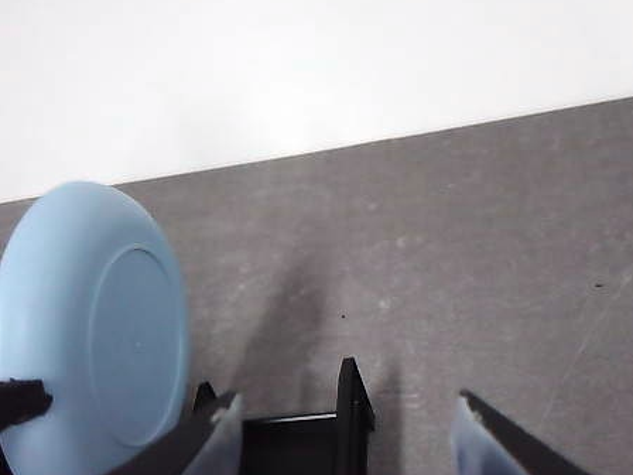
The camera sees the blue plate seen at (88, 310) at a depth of 33 cm.
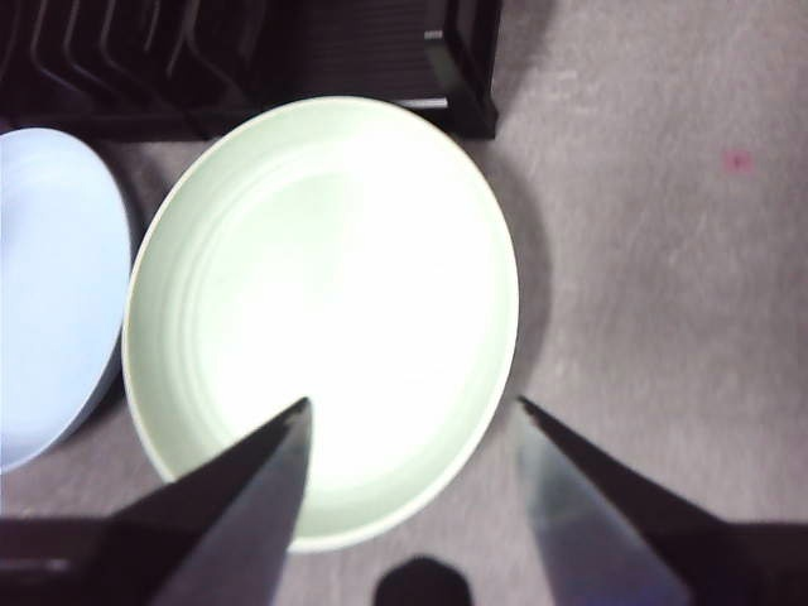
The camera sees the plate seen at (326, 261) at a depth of 28 cm.
